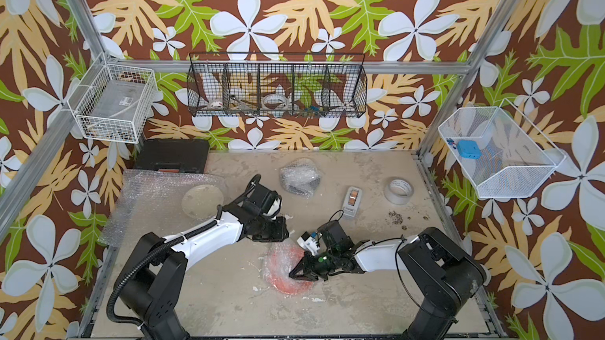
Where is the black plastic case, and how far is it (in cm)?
(180, 155), 121.0 cm
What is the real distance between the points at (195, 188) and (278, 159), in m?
0.36
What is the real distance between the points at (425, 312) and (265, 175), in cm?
72.3
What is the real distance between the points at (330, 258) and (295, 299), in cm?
16.5
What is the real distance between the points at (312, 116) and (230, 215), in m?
0.48
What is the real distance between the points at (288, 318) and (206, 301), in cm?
24.3
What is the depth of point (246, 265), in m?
0.92
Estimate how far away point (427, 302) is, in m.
0.52
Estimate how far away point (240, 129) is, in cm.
118.1
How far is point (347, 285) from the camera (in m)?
0.88
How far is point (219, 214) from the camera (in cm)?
60.5
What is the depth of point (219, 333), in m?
0.80
